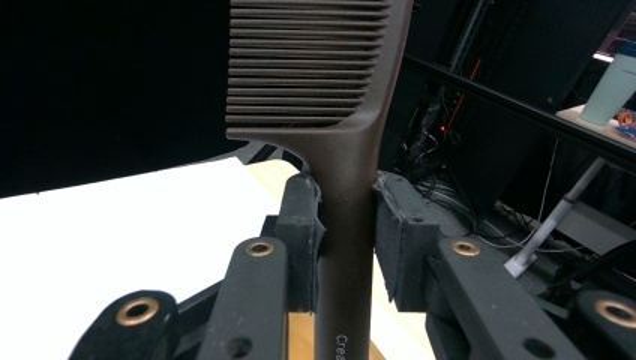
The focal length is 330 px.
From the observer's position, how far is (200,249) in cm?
34.8

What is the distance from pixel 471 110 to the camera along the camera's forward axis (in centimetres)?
165.3

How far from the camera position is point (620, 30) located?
47.09 inches

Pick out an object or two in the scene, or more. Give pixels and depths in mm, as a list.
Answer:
- pale teal bottle (615,83): 836 mm
- comb (323,83): 81 mm

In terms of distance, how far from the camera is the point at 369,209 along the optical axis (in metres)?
0.091

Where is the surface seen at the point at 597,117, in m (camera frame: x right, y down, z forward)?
(0.767, -0.171, 0.881)

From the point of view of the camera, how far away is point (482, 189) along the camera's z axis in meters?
1.522

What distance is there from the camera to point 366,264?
0.094 m

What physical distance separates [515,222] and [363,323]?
6.167 ft

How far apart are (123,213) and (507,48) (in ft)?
5.487

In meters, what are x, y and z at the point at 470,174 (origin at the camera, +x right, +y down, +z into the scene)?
(0.767, -0.029, 1.621)

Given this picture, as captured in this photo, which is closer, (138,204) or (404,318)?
(404,318)

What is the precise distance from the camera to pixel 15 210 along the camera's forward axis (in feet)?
1.108

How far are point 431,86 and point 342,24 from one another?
1.794 meters

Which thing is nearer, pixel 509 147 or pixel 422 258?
pixel 422 258

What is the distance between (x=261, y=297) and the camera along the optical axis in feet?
0.182

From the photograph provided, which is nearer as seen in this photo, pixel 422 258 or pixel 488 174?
pixel 422 258

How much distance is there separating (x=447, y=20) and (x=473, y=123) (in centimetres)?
53.1
